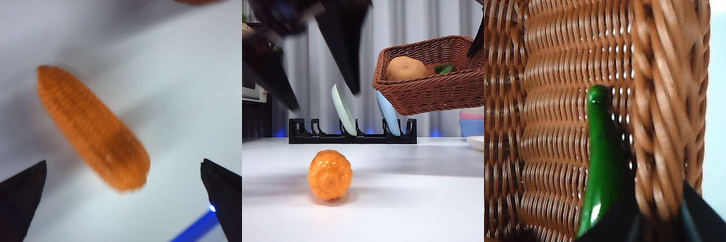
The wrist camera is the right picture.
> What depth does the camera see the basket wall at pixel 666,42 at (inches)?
4.1
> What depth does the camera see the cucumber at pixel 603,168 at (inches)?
6.5
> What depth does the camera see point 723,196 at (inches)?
12.9
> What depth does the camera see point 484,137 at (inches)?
9.6
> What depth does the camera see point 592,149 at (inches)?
6.9
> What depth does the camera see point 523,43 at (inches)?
9.9
